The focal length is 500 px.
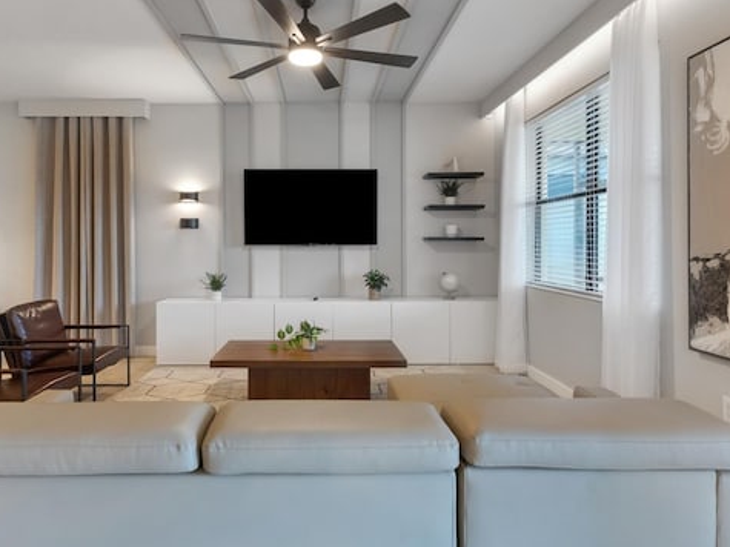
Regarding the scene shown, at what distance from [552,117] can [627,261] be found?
182cm

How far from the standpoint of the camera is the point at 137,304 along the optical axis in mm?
5374

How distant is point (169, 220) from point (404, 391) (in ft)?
12.6

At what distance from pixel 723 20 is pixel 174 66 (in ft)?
12.6

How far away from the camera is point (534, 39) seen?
3.83m

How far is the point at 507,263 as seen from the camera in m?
4.84

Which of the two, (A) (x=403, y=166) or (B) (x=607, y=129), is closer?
(B) (x=607, y=129)

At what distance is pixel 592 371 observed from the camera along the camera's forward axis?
375 centimetres

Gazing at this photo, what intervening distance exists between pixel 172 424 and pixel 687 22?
3.07 m

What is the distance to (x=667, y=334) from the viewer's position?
2854 millimetres

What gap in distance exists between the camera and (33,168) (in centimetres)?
529

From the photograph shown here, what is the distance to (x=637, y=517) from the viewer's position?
1392 mm

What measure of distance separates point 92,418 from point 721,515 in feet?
5.66

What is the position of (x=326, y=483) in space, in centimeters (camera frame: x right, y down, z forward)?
(-10, 55, 132)

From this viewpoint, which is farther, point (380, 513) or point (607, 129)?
point (607, 129)

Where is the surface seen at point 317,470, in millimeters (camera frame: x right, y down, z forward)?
(-128, 519, 1315)

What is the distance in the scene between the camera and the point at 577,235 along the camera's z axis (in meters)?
3.98

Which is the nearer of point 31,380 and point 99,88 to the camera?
point 31,380

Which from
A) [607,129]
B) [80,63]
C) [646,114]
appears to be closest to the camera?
[646,114]

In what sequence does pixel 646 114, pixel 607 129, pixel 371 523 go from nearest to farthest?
pixel 371 523 → pixel 646 114 → pixel 607 129

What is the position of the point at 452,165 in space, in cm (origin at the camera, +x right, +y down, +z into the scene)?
(92, -115, 545)

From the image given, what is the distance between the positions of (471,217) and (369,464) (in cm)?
454

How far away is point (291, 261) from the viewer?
5.49m
